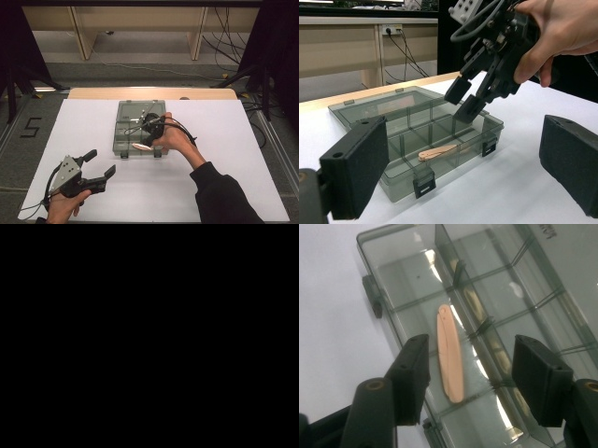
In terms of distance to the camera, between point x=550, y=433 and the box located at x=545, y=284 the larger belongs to the box located at x=545, y=284.
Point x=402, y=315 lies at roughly 17.9 cm from the camera.
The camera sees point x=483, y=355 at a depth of 17.6 cm.
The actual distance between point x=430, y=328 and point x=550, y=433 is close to 11.7 cm.
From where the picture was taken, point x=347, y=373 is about 16.7 cm away.
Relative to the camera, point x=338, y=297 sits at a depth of 18.0 cm.
